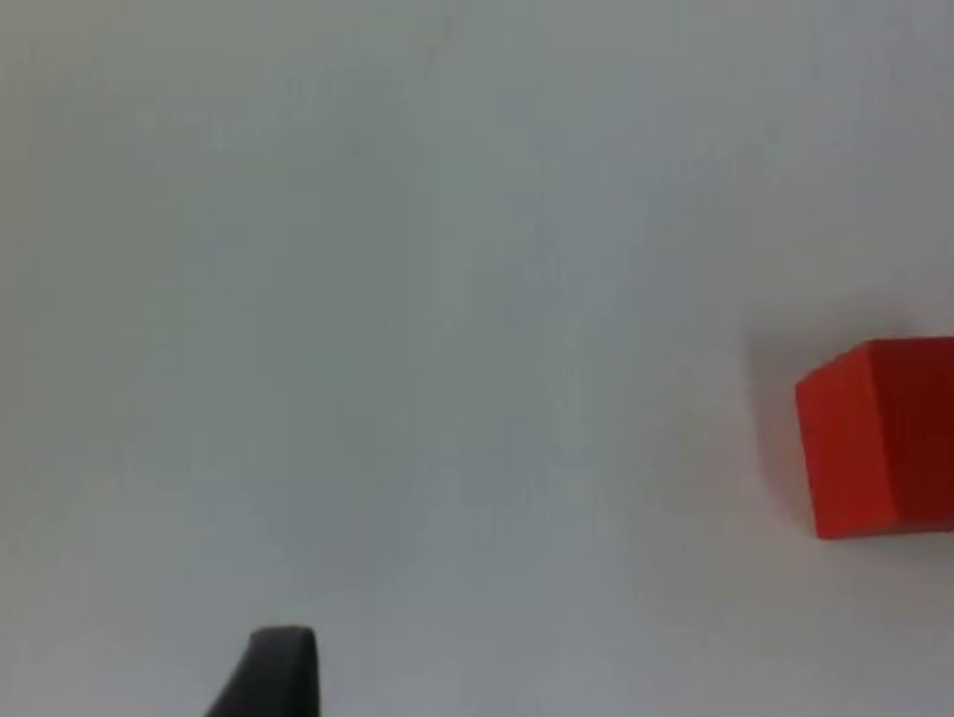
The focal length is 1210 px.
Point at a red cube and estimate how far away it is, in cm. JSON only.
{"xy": [889, 438], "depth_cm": 31.9}
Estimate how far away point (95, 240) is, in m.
0.378
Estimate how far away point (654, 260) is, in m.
0.383
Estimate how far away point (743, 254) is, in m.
0.385
